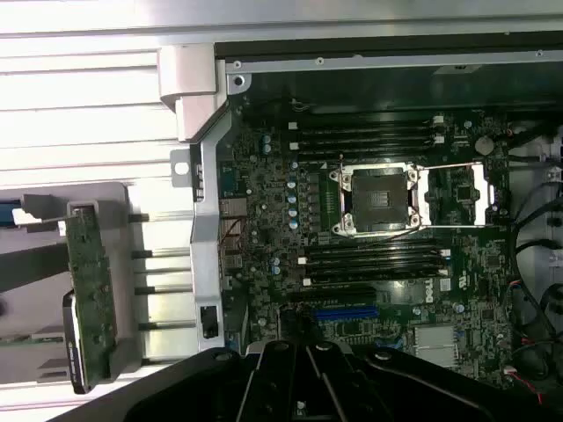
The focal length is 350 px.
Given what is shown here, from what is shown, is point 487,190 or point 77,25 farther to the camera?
point 77,25

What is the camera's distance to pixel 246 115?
34.1 cm

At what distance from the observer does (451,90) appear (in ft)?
0.99

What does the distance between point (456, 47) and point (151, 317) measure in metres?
0.37

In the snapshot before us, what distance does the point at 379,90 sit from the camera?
280mm

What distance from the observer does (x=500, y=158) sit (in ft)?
1.20

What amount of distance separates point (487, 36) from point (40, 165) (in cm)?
42.2

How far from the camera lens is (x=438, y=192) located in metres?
0.36

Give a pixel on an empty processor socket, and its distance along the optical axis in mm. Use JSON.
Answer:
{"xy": [381, 200], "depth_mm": 360}

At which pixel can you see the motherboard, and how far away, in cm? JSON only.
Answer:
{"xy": [282, 221], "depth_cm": 36.0}

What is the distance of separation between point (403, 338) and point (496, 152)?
22.2 cm

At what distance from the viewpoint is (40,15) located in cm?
36.4

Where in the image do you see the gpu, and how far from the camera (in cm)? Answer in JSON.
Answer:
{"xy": [87, 294], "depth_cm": 30.7}

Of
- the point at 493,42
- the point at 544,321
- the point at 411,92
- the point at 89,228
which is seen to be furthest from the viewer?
the point at 544,321

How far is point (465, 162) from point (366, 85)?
170 mm

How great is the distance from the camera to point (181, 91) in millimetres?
206

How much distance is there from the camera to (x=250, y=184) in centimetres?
35.8

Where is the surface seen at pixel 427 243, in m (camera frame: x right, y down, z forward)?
(0.154, 0.030, 0.363)

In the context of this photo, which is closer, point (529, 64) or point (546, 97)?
point (529, 64)

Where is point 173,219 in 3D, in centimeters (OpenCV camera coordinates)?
(-11.6, 0.5, 37.5)
